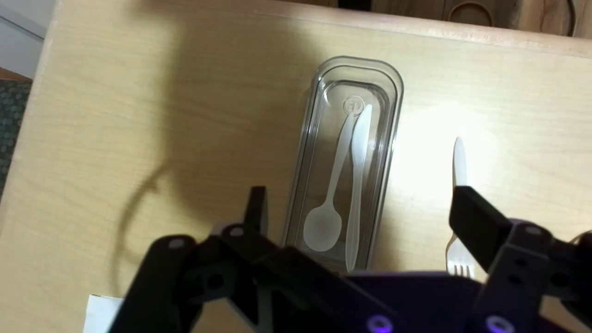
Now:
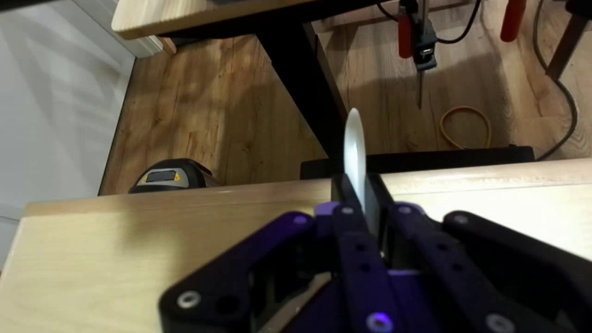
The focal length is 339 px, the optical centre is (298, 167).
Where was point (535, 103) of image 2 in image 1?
[541, 16]
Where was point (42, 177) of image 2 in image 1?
out of view
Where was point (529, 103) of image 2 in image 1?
[535, 14]
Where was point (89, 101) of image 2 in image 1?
out of view
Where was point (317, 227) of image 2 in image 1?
on the gripper
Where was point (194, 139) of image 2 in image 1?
out of view
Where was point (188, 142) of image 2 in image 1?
out of view
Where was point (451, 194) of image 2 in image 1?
[498, 48]
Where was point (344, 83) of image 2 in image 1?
out of view
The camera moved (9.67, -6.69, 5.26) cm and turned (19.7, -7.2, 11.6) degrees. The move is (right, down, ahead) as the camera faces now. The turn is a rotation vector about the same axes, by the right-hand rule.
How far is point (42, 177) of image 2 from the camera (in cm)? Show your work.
Same point in image 1: out of view, so can't triangulate
Depth by eye ≈ 120.8 cm
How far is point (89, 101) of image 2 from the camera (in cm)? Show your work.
Same point in image 1: out of view, so can't triangulate
Depth by eye ≈ 144.7 cm
